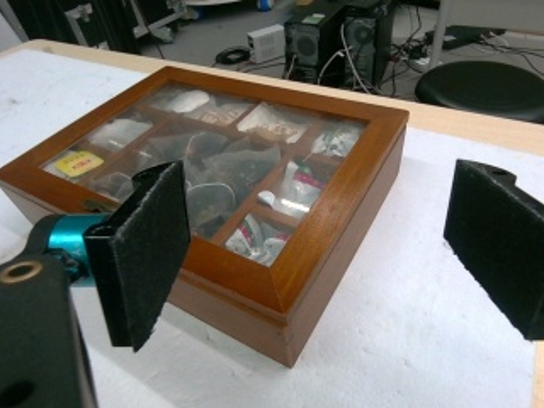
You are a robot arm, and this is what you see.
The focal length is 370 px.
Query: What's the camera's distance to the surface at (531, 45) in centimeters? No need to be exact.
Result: 188
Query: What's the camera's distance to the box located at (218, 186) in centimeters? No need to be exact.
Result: 26
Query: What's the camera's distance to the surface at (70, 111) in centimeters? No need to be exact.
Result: 47
